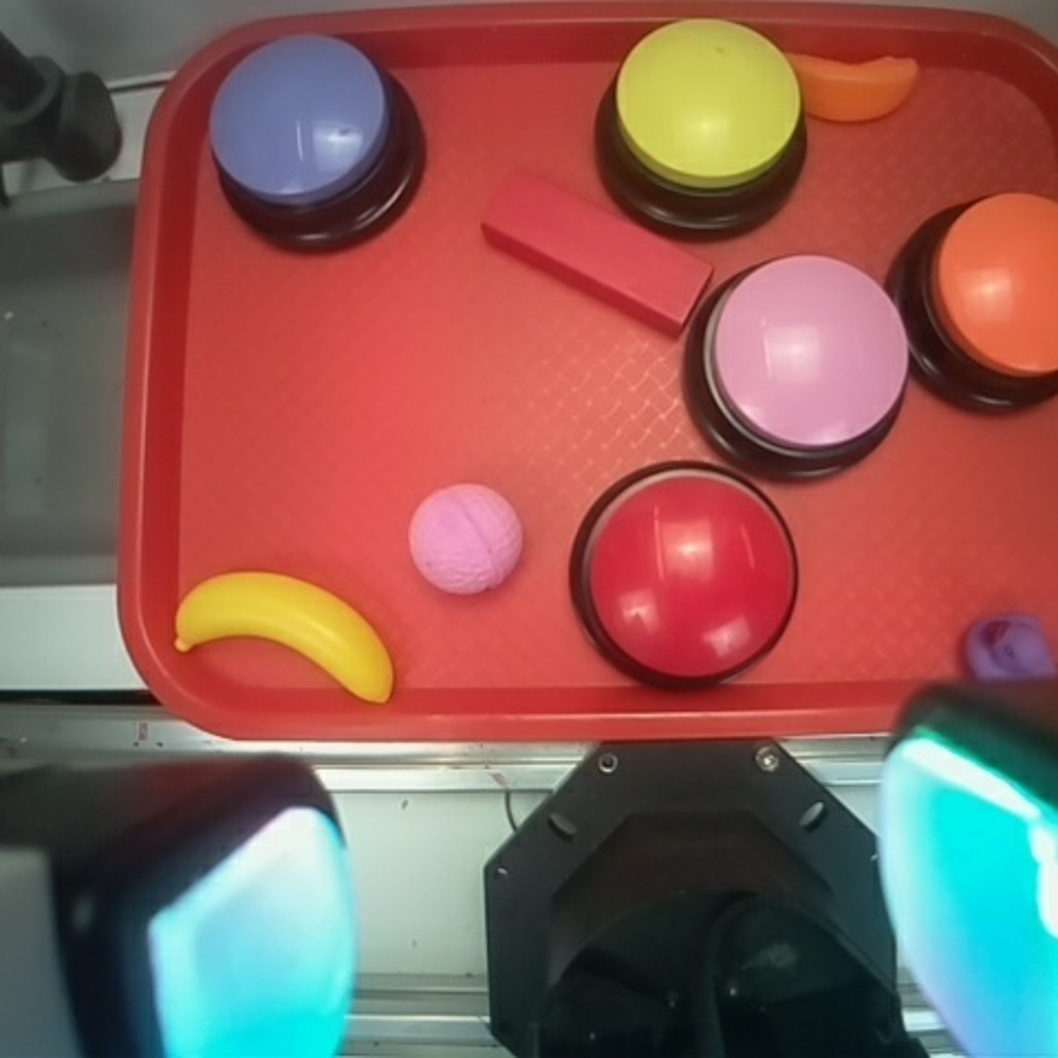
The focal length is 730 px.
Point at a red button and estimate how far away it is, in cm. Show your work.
Location: (684, 571)
Edge pixels: (571, 575), (796, 575)
Span in pixels = 796 − 571 = 225 px
Real span ≈ 7.9 cm
Depth = focal length × real span ÷ span in pixels = 730 × 7.9 ÷ 225 = 25.6 cm
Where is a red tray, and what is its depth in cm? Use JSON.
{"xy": [309, 417], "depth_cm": 28.2}
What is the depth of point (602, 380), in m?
0.285
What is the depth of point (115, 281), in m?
0.285
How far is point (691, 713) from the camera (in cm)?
26.6
